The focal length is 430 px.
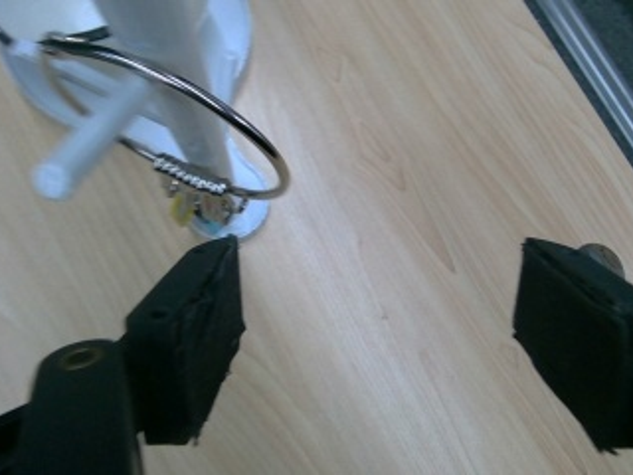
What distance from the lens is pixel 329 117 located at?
12.82 inches

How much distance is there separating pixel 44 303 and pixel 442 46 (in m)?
0.35

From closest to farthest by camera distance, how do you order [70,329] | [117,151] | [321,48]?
[70,329], [117,151], [321,48]

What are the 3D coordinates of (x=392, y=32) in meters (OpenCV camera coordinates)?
(0.062, -0.166, 0.344)

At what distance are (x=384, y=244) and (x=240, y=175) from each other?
0.375ft

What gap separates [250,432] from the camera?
282 millimetres

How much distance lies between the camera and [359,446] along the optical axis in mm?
288

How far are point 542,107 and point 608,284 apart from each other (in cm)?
33.1

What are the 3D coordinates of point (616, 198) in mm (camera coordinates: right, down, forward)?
(252, -32, 345)

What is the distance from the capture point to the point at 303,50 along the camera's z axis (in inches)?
13.09

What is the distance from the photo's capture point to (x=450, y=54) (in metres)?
0.35

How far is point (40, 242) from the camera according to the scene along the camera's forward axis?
0.29 meters

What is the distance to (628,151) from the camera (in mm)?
1092

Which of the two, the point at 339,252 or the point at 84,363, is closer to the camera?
the point at 84,363

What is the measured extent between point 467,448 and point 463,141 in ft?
0.75

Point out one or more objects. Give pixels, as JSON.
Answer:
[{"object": "thin metal ring", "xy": [180, 119]}]

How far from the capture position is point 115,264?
0.956ft

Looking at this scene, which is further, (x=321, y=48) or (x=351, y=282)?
(x=321, y=48)
